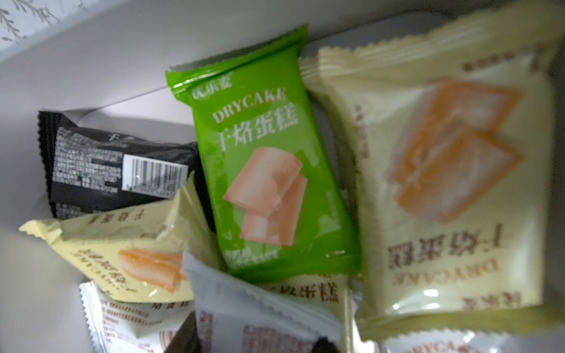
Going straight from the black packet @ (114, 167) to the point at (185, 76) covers 2 in.
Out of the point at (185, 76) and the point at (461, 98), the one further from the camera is the point at (185, 76).
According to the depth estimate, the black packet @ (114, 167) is 4 in from the camera.
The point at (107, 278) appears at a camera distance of 4 in.
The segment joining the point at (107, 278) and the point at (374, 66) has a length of 5 in.
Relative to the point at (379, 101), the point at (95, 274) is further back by 1 in.
